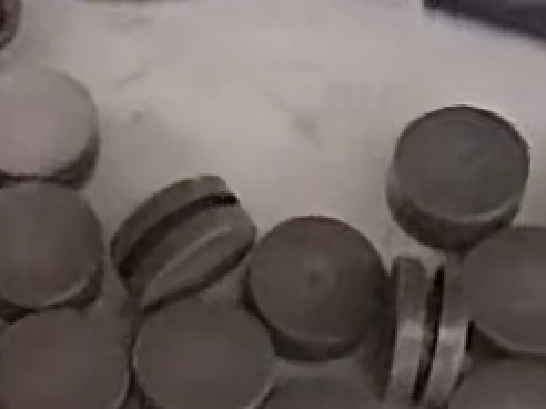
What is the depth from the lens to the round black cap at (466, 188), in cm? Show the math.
Opposite edges: (457, 104), (457, 253)
Actual size parallel to the image plane ≈ 3.7 cm
Apparent size = 253 - 104 = 149 px
Focal length ≈ 1330 px
Distance from the camera = focal length · actual size / apparent size = 1330 · 3.7 / 149 = 33.0 cm
